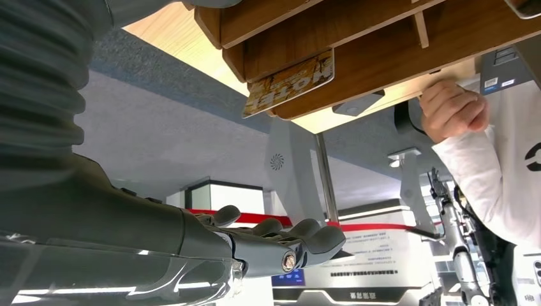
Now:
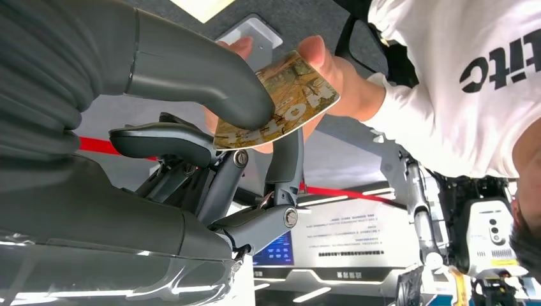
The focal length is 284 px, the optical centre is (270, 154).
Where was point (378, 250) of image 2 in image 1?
[392, 269]
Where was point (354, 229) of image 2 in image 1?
[366, 248]
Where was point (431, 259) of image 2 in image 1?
[476, 302]
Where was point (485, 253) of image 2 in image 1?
[534, 297]
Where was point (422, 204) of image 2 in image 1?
[461, 244]
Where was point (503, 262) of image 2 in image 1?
out of view
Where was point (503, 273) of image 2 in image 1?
out of view
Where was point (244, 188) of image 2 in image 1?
hidden
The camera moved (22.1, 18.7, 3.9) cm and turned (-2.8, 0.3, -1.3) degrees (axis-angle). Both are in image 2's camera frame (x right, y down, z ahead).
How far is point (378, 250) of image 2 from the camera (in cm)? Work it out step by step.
Same point in image 1: (392, 269)
Lens distortion: small
Without the rotation = (392, 269) rotated by (2.8, -0.3, 1.3) degrees = (386, 256)
Shift in x = 386 - 378 = 8 px, too small to triangulate
Depth ≈ 803.7 cm
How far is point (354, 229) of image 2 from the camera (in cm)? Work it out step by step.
Same point in image 1: (366, 248)
Lens distortion: small
Without the rotation = (366, 248) rotated by (2.8, -0.3, 1.3) degrees = (361, 235)
Shift in x = 361 - 354 = 7 px, too small to triangulate
Depth ≈ 858.3 cm
